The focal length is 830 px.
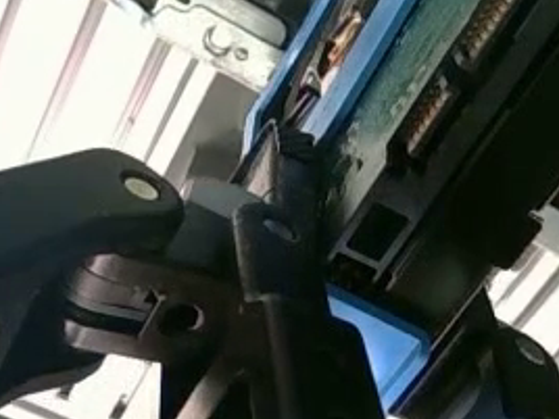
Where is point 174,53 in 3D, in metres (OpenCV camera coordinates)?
(-0.058, -0.086, 0.467)

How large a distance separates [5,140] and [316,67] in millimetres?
353

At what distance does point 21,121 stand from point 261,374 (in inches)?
17.08

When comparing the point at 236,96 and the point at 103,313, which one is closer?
the point at 103,313

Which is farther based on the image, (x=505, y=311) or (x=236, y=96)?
(x=505, y=311)

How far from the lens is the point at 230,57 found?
288mm

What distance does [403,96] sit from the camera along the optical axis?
0.132 meters

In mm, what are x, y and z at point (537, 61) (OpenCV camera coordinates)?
(36, -21, 116)

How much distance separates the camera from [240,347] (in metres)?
0.097

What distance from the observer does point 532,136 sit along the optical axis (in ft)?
0.395

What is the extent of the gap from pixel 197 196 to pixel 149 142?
373 millimetres

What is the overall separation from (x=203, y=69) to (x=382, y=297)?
13.97 inches

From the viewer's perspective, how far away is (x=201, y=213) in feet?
0.401

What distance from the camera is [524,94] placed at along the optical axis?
118mm

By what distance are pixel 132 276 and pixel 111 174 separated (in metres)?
0.014

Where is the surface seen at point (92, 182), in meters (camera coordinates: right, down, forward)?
(-0.024, -0.003, 0.107)

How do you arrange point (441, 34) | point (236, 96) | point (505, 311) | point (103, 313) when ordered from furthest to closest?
1. point (505, 311)
2. point (236, 96)
3. point (441, 34)
4. point (103, 313)

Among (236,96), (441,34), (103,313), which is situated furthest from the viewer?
(236,96)

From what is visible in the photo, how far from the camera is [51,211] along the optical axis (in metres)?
0.098

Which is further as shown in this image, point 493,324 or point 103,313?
point 493,324

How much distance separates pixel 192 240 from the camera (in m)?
0.117

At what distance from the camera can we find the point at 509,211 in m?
0.126

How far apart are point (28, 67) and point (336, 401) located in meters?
0.429
